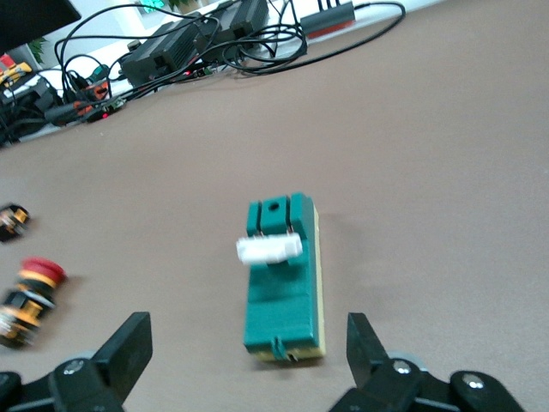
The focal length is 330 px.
Question: How far back from the lens is the switch at <283, 279>?
Answer: 21.2cm

Question: distance from the point at <84, 222> to the switch at <283, 279>?
Answer: 31.0cm

Question: The point at <84, 222> vs the point at <168, 392>: is the first one farther from the camera? (Y/N)
Answer: Y

Question: Depth of the point at <325, 388> from the viewer?
Answer: 18.8cm

Question: The point at <149, 210> vs the point at <298, 85>: is the first one nearer the camera? (Y/N)
Answer: Y

Question: 88cm: is the point at <449, 14> farther than that from the camera? (Y/N)
Answer: N

